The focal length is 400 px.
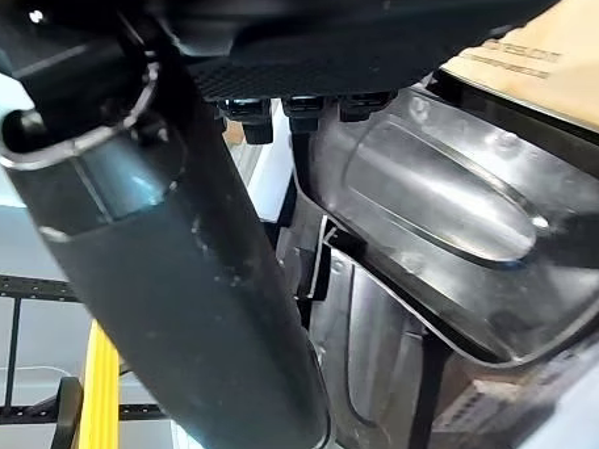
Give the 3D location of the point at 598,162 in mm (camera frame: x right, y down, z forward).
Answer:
(150, -31, 217)

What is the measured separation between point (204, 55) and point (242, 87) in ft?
0.046

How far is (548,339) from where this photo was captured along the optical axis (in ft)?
0.742

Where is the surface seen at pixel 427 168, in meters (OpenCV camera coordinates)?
(0.091, -0.041, 0.300)

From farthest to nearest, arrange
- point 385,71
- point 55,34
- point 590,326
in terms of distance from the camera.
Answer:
point 590,326
point 385,71
point 55,34

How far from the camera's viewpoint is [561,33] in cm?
22.3

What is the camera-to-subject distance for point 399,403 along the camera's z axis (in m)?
0.309

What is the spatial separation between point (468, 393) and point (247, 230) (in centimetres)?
27.6

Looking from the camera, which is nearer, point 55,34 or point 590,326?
point 55,34

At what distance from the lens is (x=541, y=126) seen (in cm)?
24.1

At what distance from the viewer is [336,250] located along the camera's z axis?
13.67 inches

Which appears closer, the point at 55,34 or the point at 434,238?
the point at 55,34

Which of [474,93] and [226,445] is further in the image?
[474,93]

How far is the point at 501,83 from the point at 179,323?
0.253m

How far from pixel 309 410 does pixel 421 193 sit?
24.7 centimetres

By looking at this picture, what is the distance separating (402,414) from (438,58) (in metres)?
0.299

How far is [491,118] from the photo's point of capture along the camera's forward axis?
0.871 ft

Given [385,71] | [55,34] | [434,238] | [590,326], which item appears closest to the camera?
[55,34]

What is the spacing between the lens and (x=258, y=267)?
6.5 cm

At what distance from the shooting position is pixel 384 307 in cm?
33.5

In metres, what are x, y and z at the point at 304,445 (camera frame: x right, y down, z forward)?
(0.001, 0.045, 0.081)

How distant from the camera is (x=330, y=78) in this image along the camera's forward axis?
0.069 meters

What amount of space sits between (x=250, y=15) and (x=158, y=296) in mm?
41
